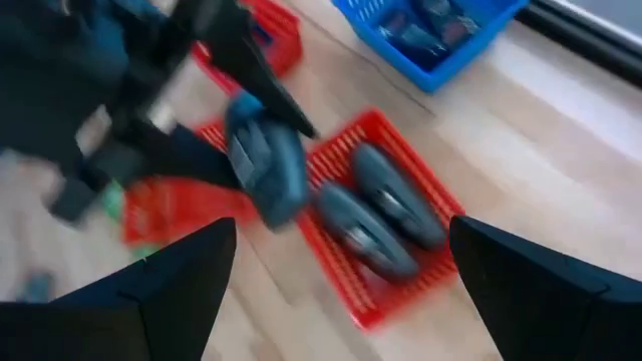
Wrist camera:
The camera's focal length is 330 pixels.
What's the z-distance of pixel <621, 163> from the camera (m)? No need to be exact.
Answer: 0.26 m
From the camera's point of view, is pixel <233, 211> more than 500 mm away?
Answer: Nope
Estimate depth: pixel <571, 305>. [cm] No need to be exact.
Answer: 6 cm
